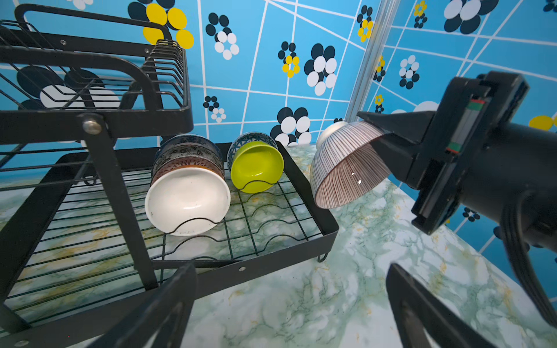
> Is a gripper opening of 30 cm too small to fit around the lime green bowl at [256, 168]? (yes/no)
no
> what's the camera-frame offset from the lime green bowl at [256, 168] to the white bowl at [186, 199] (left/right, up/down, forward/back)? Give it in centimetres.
10.6 to the left, 4.8 down and 10.4 back
